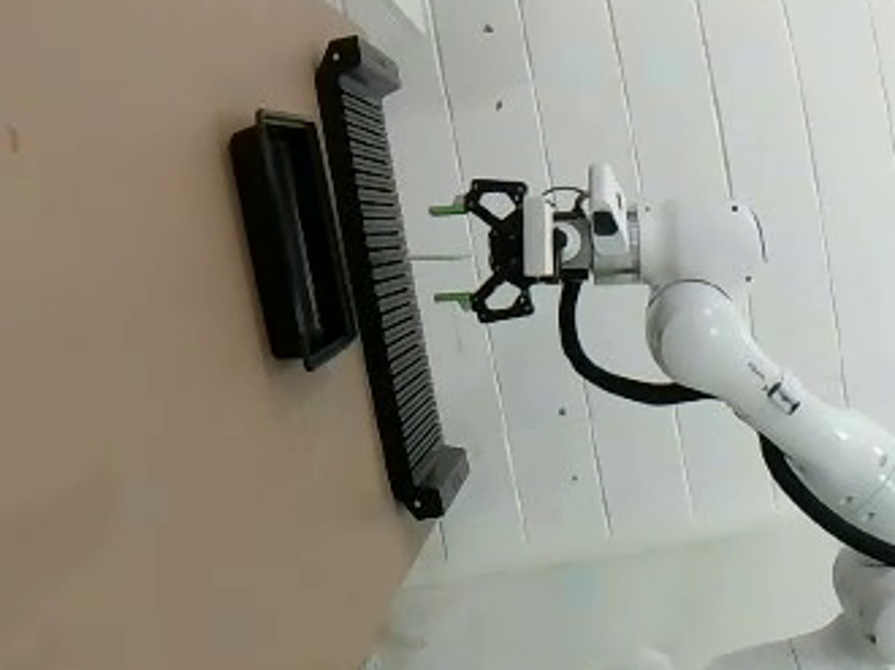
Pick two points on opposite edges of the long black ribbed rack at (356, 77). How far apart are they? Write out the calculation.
True size ≈ 47.8 cm
Edges: (348, 40), (434, 515)
Size in pixels = √((434 − 348)² + (515 − 40)²) = 483 px
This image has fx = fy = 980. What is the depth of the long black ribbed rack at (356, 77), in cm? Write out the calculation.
Depth = focal length × true size ÷ size in pixels = 980 × 47.8 ÷ 483 = 97.0 cm
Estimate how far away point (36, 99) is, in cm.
39.7
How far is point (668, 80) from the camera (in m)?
2.022
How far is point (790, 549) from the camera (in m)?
2.144
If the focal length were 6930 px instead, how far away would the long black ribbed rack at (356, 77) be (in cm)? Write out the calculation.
Depth = focal length × true size ÷ size in pixels = 6930 × 47.8 ÷ 483 = 685.8 cm
